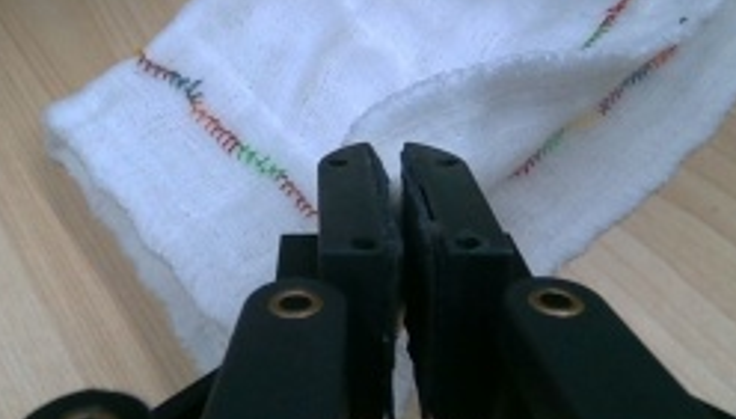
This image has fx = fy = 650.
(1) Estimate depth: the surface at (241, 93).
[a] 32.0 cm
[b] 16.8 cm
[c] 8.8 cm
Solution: b
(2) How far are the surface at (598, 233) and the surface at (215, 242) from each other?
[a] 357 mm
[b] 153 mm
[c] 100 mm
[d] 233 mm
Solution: c
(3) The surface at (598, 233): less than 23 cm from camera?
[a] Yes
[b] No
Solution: a
